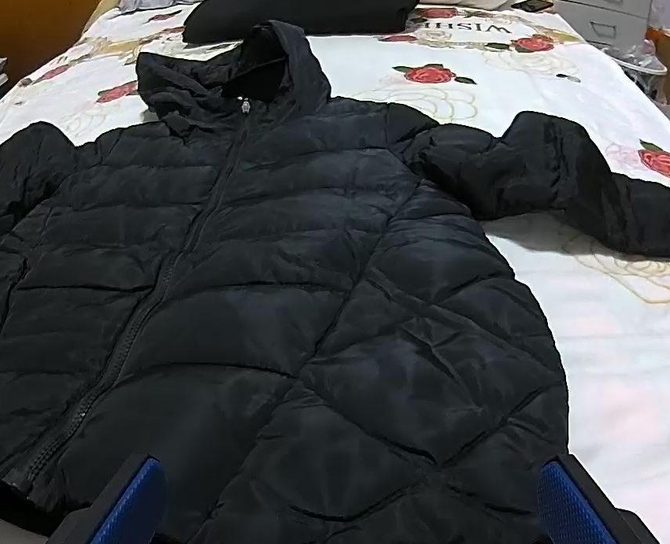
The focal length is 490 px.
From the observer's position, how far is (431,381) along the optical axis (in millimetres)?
218

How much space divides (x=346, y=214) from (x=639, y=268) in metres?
0.26

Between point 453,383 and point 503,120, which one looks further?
point 503,120

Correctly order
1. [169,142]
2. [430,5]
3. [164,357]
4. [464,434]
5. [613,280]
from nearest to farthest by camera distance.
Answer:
[464,434] → [164,357] → [613,280] → [169,142] → [430,5]

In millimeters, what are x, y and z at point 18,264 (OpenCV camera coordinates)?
(-276, -14, 359)

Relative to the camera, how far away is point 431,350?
237 mm

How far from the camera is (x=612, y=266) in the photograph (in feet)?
1.22

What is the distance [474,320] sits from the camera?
0.844ft

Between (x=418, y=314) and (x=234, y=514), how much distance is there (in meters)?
0.15

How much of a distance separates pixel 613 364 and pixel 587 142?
0.848 feet

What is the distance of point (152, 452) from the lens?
19.3 cm

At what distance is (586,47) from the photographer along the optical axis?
2.980ft

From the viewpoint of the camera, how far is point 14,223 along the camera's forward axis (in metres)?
0.41

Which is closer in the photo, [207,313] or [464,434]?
[464,434]

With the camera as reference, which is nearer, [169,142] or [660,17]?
[169,142]

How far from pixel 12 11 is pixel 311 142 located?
5.553 feet

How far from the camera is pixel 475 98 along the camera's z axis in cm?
68.0

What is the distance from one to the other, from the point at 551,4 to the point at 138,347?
5.080ft

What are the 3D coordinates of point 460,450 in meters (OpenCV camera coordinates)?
(0.052, 0.073, 0.186)

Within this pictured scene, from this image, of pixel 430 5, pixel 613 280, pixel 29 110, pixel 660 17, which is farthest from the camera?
pixel 660 17

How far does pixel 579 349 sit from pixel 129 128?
52.2 centimetres

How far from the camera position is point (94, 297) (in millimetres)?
313

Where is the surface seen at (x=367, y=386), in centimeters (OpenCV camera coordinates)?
(1.5, 5.2, 21.8)
